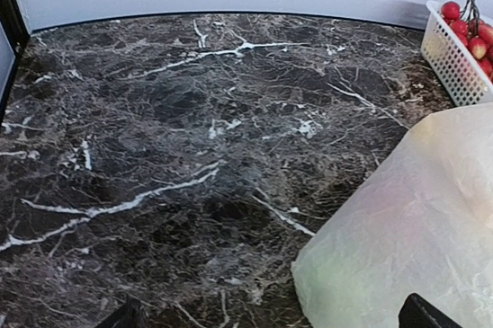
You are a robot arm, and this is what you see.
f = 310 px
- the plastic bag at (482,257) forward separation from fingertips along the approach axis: 6 centimetres
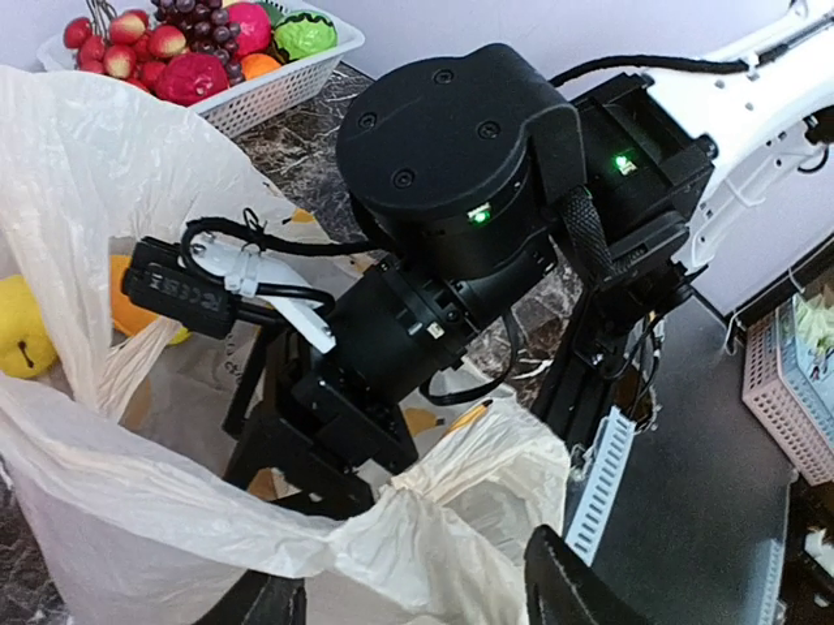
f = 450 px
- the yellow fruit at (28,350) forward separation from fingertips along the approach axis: 15 centimetres
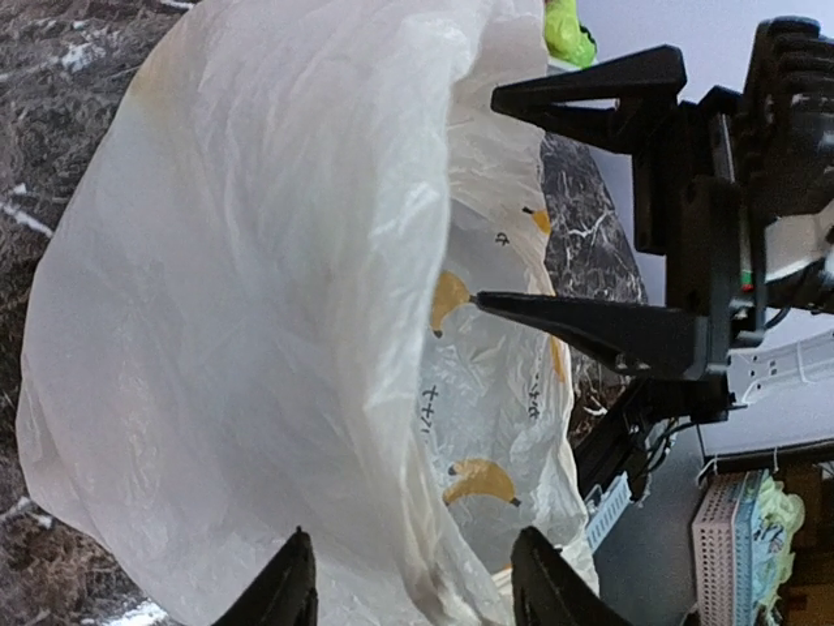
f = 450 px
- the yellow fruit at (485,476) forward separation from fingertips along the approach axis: 14 centimetres
